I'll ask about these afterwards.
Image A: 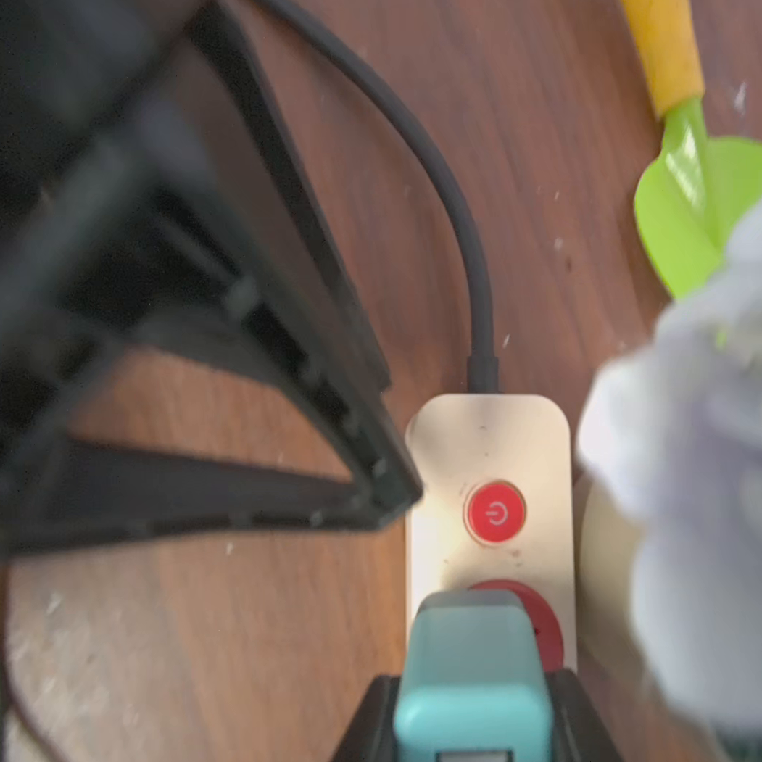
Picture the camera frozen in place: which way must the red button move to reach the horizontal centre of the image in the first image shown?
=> left
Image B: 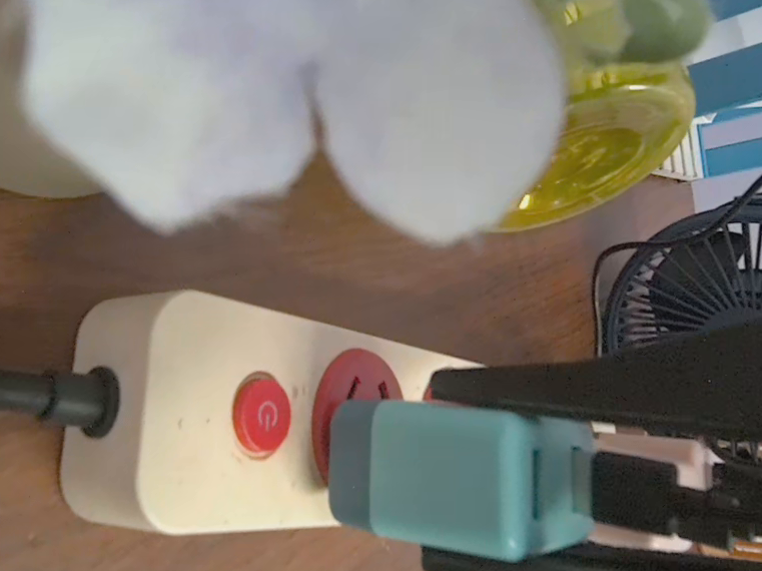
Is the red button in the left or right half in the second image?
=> left
